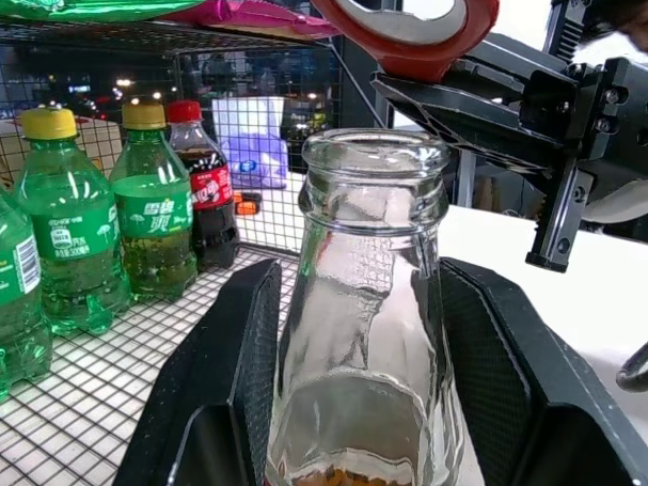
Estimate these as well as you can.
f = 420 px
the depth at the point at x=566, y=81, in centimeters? 14.2
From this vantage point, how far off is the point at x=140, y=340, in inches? 12.1
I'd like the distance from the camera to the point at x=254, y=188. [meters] 0.669
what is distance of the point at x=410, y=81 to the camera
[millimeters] 128
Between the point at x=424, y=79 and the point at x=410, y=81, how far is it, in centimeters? 0.4
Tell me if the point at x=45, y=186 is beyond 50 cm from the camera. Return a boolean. false
